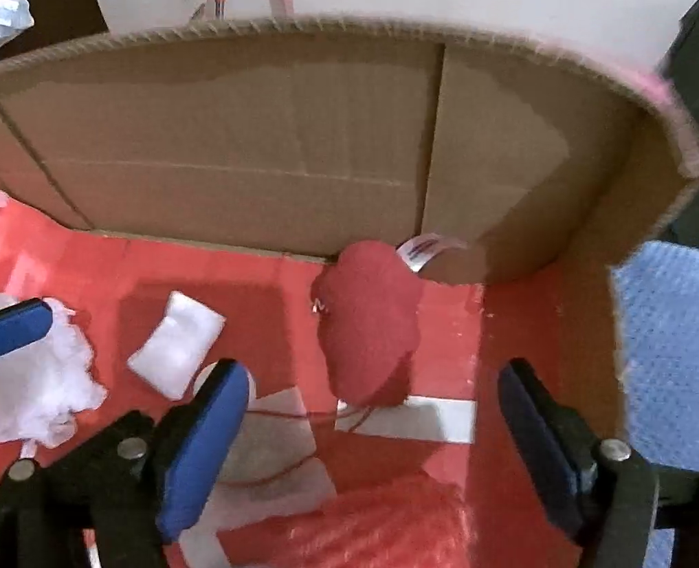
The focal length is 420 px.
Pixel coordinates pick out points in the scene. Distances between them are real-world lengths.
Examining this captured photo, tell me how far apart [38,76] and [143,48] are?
0.06 m

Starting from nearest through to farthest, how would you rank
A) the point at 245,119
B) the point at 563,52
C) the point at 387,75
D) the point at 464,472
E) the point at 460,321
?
1. the point at 563,52
2. the point at 387,75
3. the point at 245,119
4. the point at 464,472
5. the point at 460,321

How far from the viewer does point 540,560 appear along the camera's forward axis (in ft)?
0.42

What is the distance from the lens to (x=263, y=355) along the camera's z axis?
204 millimetres

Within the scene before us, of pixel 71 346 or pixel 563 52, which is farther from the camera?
pixel 71 346

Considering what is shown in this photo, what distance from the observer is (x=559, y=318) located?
0.16 m

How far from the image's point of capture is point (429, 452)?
0.18 m

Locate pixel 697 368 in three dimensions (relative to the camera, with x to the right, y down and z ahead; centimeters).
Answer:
(20.3, 5.5, 18.2)

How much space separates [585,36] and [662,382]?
3.391ft

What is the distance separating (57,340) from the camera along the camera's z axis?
0.17 metres

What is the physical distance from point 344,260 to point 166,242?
117 millimetres

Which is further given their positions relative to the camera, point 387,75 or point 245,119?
point 245,119

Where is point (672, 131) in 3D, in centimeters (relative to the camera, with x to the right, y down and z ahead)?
(8.6, -3.9, 8.2)

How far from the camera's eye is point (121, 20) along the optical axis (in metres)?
1.10

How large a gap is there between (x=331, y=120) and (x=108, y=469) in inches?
4.70

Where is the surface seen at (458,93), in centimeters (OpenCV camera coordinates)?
(3.2, -5.6, 11.2)

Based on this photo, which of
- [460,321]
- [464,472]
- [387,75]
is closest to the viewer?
[387,75]

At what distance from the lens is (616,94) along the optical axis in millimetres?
94

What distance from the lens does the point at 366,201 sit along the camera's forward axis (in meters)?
0.17

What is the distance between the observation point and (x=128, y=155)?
16.7 centimetres

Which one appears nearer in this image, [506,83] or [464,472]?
[506,83]

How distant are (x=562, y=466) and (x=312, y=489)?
5.03 inches

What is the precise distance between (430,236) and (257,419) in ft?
0.37
